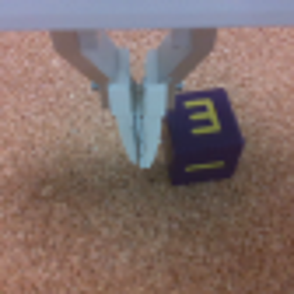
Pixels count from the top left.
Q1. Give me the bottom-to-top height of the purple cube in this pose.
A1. Its top is 37 mm up.

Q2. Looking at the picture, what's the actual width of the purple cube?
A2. Best guess: 35 mm.

